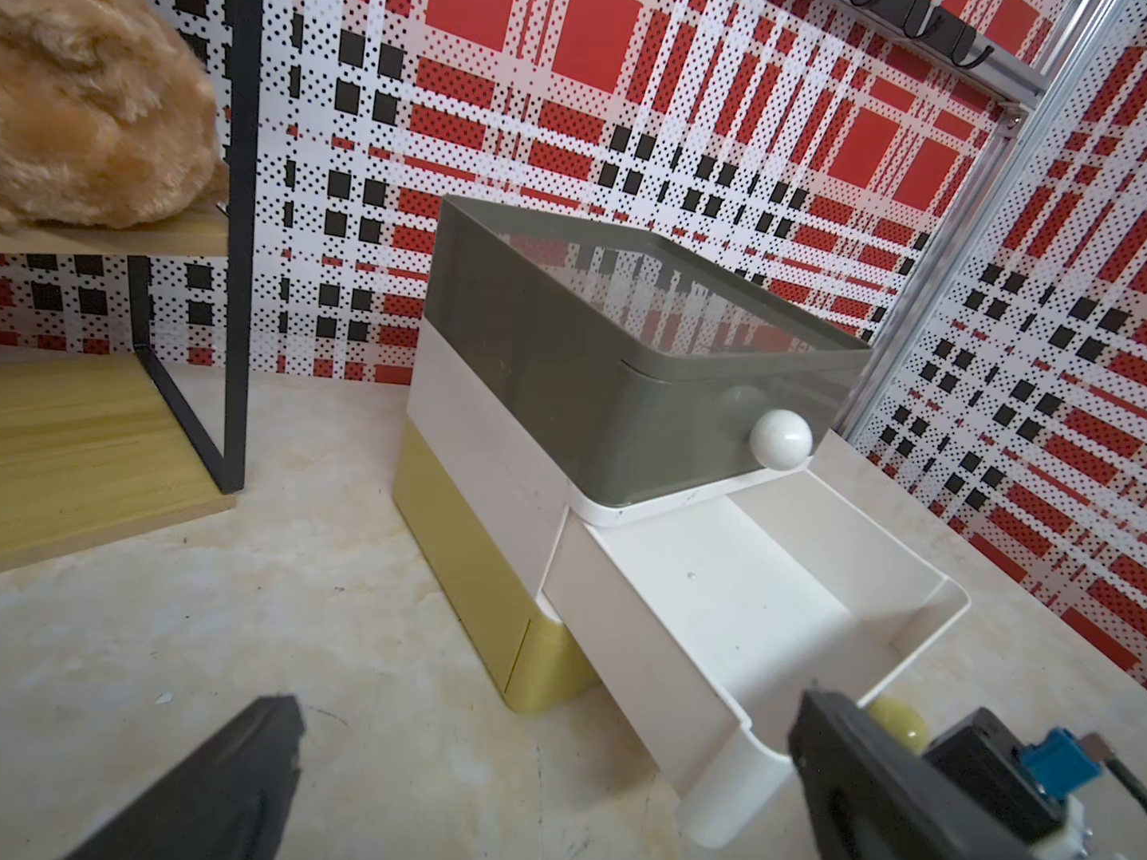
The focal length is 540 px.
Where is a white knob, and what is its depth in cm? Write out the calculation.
Location: (779, 435)
Endpoints: (756, 423), (807, 457)
Size in pixels = √((807 − 756)² + (457 − 423)²) = 61 px
Real size ≈ 2.8 cm
Depth = focal length × real size ÷ size in pixels = 540 × 2.8 ÷ 61 = 24.8 cm
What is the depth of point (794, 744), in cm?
9.6
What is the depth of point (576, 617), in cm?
25.5
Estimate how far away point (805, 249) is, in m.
0.692
